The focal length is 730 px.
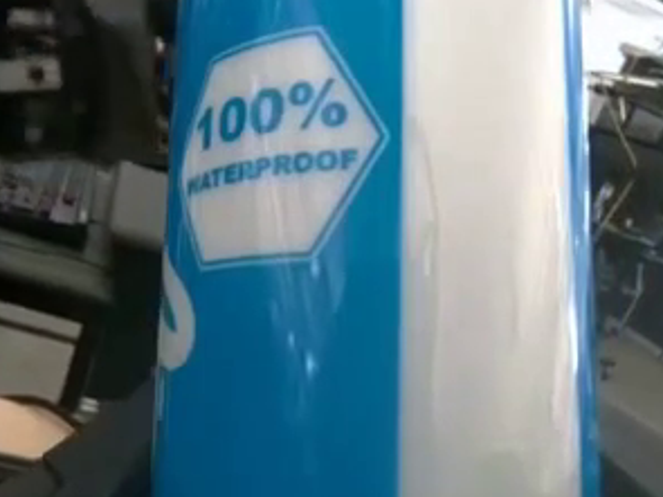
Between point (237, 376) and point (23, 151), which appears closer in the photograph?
point (237, 376)

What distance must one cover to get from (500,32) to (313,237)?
2.7 centimetres

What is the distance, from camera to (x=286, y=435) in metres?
0.066

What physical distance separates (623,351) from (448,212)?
5602mm

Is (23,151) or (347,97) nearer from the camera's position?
(347,97)

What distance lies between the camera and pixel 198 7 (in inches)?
3.13

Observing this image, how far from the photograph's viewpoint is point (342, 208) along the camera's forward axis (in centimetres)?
6.7

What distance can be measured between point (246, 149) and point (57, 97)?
0.643ft

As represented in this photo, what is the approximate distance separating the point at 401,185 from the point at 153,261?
33.25 inches

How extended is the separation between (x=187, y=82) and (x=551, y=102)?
3.8 cm

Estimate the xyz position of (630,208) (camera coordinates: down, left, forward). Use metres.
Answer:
(-0.272, -2.025, 5.157)

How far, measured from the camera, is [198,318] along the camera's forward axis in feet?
0.236

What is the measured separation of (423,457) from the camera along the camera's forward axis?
0.064m

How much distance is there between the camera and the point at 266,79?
0.072 metres

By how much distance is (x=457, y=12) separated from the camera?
0.071 m

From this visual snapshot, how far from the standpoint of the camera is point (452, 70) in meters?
0.070

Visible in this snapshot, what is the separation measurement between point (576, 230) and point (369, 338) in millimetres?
23

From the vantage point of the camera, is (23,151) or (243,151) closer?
(243,151)

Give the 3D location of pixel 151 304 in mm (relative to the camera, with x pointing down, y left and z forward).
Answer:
(68, 219, 867)

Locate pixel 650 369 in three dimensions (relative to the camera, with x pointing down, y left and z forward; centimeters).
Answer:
(84.2, -219.0, 519.4)

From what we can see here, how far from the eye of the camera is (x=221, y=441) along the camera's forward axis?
6.8cm
